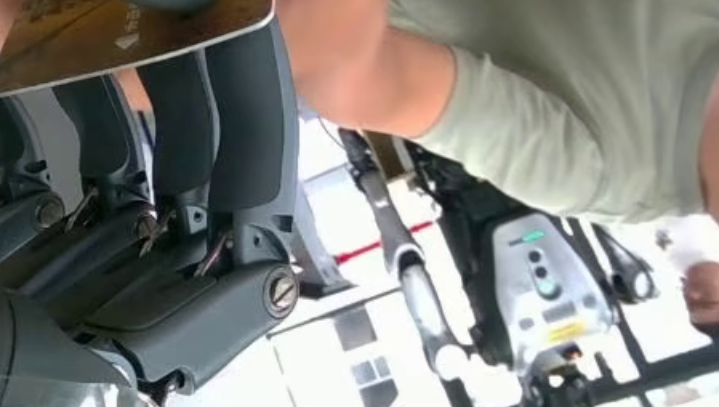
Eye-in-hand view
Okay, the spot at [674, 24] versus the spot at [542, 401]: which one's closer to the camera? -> The nearer one is the spot at [674, 24].
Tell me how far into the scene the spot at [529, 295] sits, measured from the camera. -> The camera is 1.87 meters from the spot at [529, 295].
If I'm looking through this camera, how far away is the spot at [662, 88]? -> Approximately 0.70 meters.
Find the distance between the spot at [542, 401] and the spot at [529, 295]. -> That's roughly 0.31 meters.
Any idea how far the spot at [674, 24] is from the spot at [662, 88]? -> Roughly 0.06 meters in a straight line.
